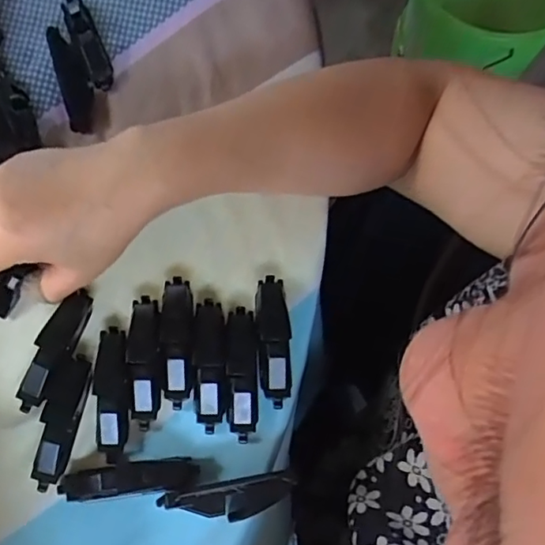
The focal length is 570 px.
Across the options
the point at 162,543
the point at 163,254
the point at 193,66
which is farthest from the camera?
the point at 193,66

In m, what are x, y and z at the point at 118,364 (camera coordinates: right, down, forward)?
(-0.094, 0.056, 0.333)

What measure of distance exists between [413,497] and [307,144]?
0.219 meters

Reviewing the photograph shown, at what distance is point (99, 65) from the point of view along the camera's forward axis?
409mm

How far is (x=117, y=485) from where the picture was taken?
299mm

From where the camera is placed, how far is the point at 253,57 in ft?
1.429

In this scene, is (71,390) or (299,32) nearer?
(71,390)

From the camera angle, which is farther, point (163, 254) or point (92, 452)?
point (163, 254)

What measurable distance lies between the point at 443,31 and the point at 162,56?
898 mm

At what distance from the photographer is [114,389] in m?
0.323

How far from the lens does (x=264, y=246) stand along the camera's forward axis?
1.252 ft

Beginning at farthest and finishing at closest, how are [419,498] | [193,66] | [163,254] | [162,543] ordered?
[193,66] > [163,254] > [419,498] > [162,543]

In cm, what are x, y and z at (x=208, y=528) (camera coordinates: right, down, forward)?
(-3.7, 15.0, 31.3)

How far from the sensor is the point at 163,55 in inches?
16.17

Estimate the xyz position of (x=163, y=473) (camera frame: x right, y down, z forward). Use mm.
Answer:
(-62, 116, 310)

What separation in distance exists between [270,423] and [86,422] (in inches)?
4.41

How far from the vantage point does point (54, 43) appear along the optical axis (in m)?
0.416

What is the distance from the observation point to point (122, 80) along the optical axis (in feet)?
1.369

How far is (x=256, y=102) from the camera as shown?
0.335m

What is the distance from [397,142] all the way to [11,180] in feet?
0.735

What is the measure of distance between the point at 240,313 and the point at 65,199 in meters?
0.123

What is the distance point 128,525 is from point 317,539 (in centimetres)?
21.1

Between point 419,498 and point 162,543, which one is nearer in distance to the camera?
point 162,543
